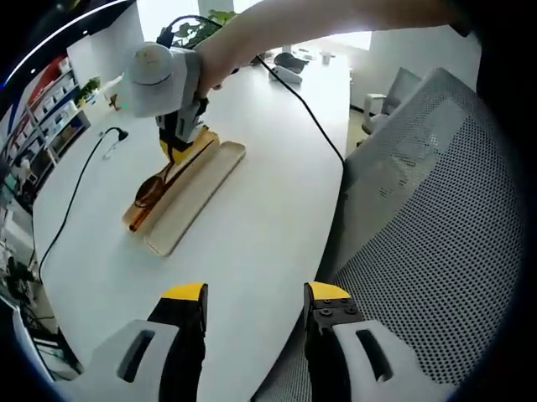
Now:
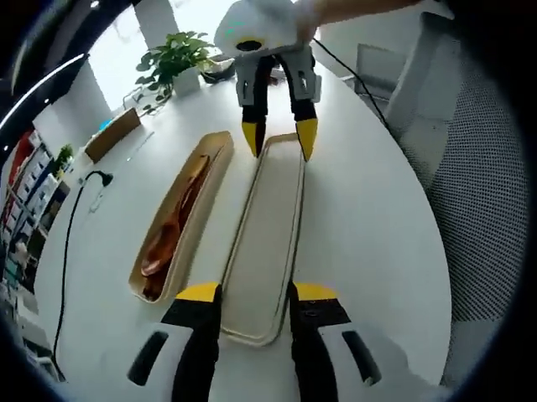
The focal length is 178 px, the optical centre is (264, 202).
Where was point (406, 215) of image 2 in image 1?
[292, 243]
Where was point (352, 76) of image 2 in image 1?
[383, 96]
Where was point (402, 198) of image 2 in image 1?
[299, 230]
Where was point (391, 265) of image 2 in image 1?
[258, 267]
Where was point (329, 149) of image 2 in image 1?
[273, 173]
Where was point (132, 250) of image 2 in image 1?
[129, 199]
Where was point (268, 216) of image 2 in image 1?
[208, 206]
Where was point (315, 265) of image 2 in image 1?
[216, 244]
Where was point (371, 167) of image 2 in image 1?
[293, 198]
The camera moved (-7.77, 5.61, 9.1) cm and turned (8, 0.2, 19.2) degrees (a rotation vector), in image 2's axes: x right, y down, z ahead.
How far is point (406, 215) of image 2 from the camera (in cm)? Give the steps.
Match in image 1: (292, 243)
Lens distortion: too large to triangulate
Depth ≈ 12.8 cm
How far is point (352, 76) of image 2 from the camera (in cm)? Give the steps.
Match in image 1: (383, 96)
Lens distortion: too large to triangulate
Depth ≈ 109.4 cm
